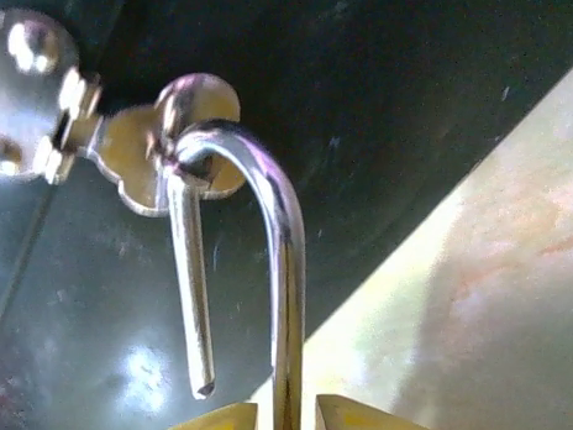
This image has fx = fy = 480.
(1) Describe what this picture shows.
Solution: A close-up shows a curved, shiny metal bar hooked through a metal latch on a dark surface, with a pale mottled area to the right and gripper tips at the bottom edge.
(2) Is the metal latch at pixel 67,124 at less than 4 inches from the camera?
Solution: Yes
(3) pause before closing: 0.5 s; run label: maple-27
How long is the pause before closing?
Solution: The pause before closing is 0.5 s.
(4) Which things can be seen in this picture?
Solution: A shiny metal latch, a curved metal bar, a dark surface, a pale mottled surface and the yellowish tips of a gripper are in view.
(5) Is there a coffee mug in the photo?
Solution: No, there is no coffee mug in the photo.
